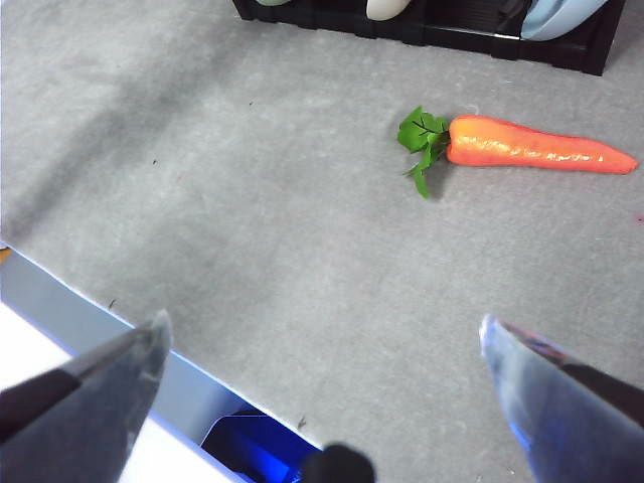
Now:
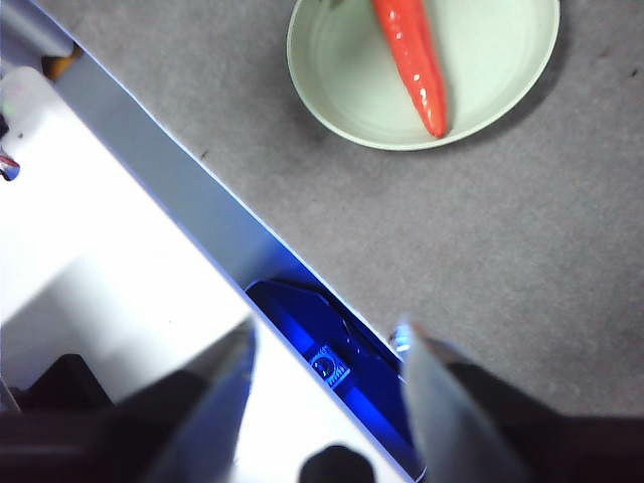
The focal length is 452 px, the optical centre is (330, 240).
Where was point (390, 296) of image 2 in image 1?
[293, 386]
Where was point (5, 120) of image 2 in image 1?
out of view
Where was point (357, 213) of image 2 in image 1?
[252, 321]
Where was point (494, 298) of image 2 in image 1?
[377, 363]
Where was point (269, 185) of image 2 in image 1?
[173, 316]
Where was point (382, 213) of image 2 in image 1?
[273, 315]
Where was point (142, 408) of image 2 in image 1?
on the gripper
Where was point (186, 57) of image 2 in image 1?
[89, 226]
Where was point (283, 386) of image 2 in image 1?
out of view
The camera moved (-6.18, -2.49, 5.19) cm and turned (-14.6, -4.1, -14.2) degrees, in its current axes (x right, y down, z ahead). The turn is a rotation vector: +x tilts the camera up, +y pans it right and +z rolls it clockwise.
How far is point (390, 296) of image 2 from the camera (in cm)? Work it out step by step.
Match in image 1: (293, 386)
Lens distortion: small
Without the rotation = (293, 386) rotated by (14.6, 4.1, 14.2) degrees = (307, 258)
Disparity in x = 307 - 390 = -83 px
Pixels from centre = 307 - 330 = -23 px
Depth = (focal length * move right - pixels from centre * move ahead) / disparity = (452 * (-6.18) - (-23) * 5.19) / (-83) = (-2793.36 - (-119.37)) / (-83) = -2673.99 / (-83) = 32.2 cm
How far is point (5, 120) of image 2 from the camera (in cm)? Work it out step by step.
Match in image 1: out of view, so can't triangulate
Depth: about 45.8 cm
